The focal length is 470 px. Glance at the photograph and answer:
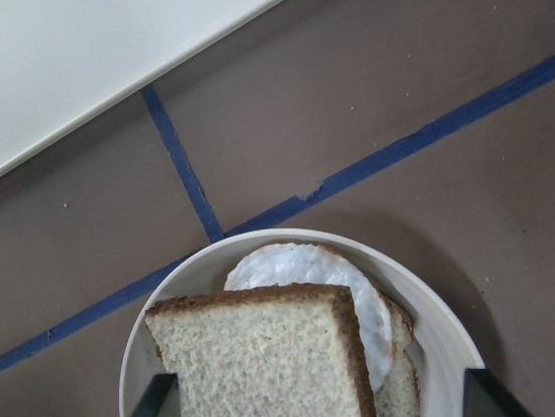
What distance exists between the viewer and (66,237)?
0.996 ft

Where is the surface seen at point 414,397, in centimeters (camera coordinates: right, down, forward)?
(6.8, 9.3, 22.9)

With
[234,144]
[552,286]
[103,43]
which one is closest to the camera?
[552,286]

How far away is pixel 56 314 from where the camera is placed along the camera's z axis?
308 mm

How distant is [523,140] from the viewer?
0.224 meters

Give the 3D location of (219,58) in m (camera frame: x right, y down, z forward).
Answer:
(-0.033, -0.086, 0.268)

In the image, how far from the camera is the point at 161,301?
251 millimetres

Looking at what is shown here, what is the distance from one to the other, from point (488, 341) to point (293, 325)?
103 millimetres

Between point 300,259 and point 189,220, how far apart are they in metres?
0.079

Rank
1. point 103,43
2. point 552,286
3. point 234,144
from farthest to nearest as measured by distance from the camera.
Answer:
point 103,43, point 234,144, point 552,286

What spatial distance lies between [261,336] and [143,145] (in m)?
0.140

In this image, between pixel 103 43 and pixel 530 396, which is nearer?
pixel 530 396

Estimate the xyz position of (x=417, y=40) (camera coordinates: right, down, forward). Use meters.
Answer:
(0.071, -0.085, 0.236)

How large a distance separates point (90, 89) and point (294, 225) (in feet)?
0.503

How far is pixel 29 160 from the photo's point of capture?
31.1 centimetres

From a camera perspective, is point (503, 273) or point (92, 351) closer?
point (503, 273)

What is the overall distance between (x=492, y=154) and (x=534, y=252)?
51mm

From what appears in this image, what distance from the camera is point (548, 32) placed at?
0.219 m

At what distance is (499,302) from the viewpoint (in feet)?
0.754

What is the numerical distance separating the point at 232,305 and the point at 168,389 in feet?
0.278

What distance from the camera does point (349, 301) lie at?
0.203 m

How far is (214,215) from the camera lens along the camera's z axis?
27.3 cm
